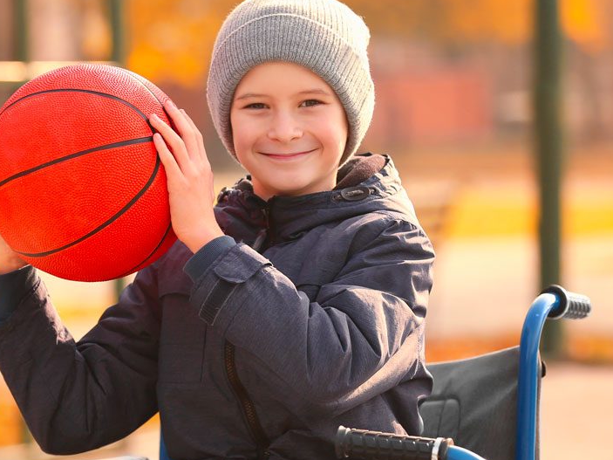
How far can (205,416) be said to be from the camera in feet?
17.7

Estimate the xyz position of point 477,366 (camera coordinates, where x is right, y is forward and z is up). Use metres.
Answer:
(0.33, 5.89, -0.26)

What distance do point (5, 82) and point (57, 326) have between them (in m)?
6.12

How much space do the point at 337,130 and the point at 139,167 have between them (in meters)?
0.47

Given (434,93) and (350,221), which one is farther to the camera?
(434,93)

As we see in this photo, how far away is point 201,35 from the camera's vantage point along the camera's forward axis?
14726mm

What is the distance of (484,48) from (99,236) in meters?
19.7

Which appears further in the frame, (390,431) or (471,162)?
(471,162)

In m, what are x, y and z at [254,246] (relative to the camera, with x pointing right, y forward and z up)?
(-0.09, 5.52, -0.03)

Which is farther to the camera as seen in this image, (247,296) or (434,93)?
(434,93)

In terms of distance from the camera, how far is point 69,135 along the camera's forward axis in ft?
16.6

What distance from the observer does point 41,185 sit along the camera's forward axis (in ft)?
16.6

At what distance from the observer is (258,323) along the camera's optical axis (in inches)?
188

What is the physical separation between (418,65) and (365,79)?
18.4 metres

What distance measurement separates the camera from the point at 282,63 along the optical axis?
208 inches

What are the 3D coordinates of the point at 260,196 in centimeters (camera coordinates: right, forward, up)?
(-9, 569, 6)

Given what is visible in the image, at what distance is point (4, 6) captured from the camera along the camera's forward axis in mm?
12250

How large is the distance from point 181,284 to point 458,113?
2077 centimetres

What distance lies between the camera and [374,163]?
5715mm

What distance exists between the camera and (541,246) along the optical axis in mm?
15653

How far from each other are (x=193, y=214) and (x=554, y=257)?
10.8 meters
